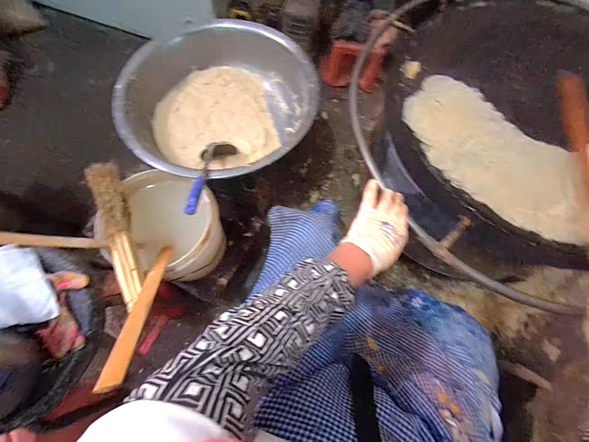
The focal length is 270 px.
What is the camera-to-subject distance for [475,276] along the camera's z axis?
1.473 feet

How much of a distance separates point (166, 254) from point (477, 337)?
64.9 cm

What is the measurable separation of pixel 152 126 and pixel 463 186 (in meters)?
0.811

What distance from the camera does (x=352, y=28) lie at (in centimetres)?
105.7

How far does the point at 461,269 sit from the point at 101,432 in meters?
0.500

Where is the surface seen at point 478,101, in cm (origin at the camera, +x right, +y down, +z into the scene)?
(36.6, -23.8, 53.6)

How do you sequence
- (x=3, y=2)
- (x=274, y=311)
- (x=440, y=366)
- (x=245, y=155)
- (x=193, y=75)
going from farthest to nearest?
(x=3, y=2) > (x=193, y=75) > (x=245, y=155) > (x=440, y=366) > (x=274, y=311)

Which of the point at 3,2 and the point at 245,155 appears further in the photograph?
the point at 3,2

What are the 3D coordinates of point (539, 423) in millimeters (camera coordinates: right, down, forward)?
(472, 391, 518)

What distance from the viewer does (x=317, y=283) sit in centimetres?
32.3

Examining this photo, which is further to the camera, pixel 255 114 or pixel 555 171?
pixel 255 114

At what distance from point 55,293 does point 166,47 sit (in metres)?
0.750

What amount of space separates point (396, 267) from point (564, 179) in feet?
1.766

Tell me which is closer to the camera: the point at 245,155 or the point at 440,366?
the point at 440,366

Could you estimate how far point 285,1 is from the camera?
1.104 metres

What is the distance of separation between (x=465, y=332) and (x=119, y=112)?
93.9cm

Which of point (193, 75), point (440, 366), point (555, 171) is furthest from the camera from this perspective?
point (193, 75)

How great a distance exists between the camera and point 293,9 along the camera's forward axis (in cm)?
111.2

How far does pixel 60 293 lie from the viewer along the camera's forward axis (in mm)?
461

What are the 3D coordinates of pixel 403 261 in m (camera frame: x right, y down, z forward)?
(0.393, 0.145, 0.968)

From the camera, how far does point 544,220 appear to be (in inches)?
18.42

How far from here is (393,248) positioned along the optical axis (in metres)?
0.406

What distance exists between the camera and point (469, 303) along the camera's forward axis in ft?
3.005
